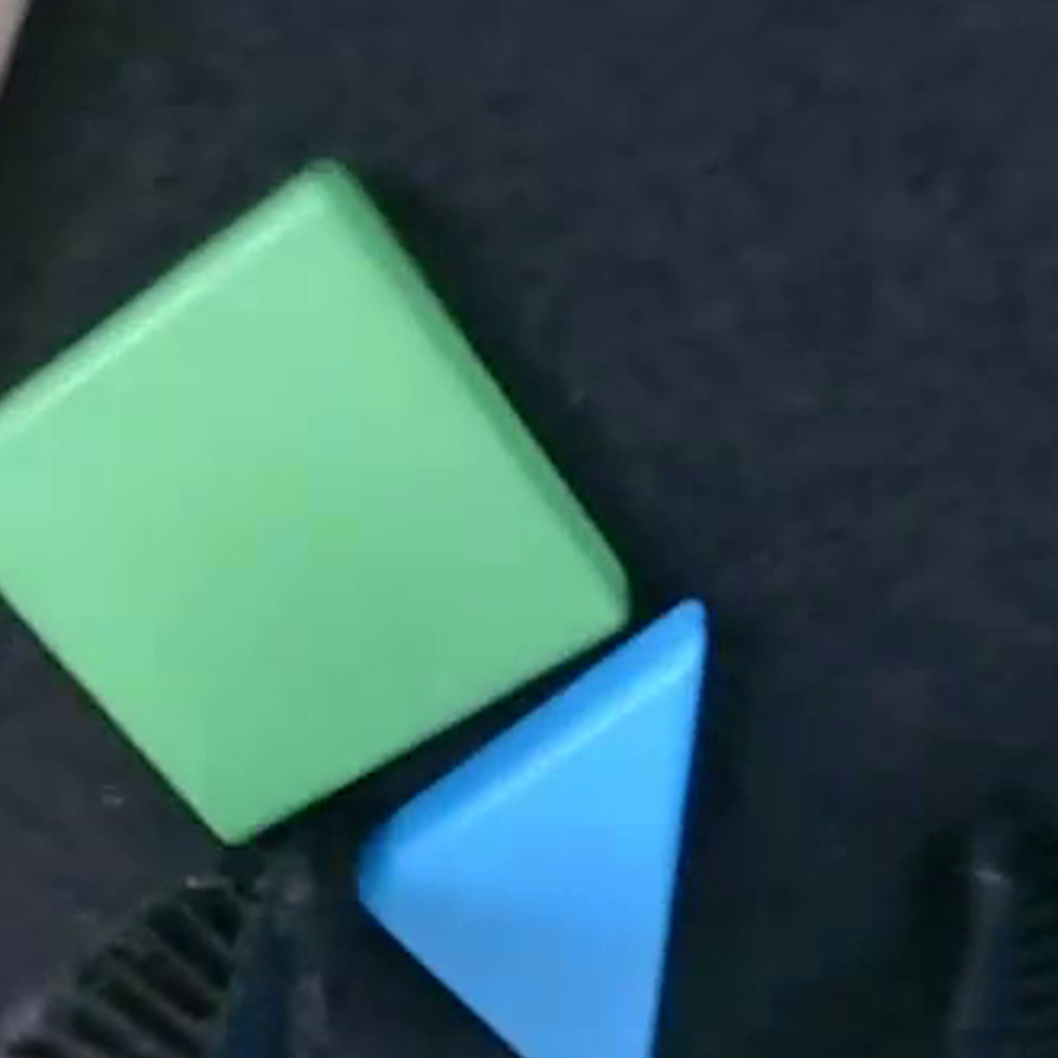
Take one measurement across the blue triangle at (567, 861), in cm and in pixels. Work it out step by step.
True size: about 2.6 cm
Edges: (376, 835), (677, 877)
Apparent size = sqrt((677 - 376)^2 + (877 - 835)^2) = 304 px
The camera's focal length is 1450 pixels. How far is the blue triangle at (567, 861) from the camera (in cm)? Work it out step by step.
Distance from the camera = focal length * true size / apparent size = 1450 * 2.6 / 304 = 12.4 cm
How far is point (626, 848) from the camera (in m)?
0.120
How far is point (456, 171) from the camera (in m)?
0.103
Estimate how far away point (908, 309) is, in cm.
10.5
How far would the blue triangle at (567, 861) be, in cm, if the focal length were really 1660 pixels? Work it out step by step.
Distance from the camera = focal length * true size / apparent size = 1660 * 2.6 / 304 = 14.2 cm
